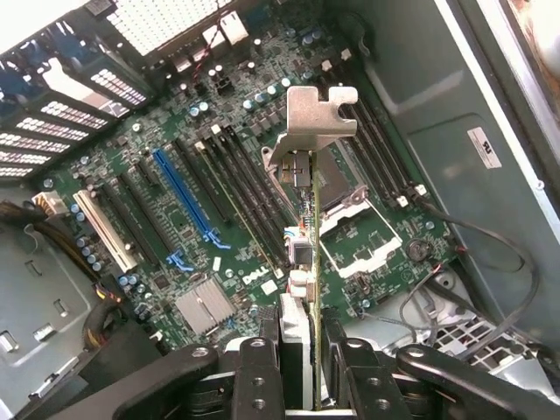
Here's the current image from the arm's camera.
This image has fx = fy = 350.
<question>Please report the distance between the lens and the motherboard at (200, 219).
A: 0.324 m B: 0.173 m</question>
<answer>A: 0.324 m</answer>
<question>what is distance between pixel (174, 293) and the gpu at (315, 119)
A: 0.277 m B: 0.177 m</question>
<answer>A: 0.277 m</answer>
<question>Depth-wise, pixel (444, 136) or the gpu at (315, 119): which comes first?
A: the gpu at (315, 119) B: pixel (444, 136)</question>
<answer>A: the gpu at (315, 119)</answer>
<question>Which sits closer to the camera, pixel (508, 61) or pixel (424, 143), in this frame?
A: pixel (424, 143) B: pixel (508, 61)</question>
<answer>B: pixel (508, 61)</answer>
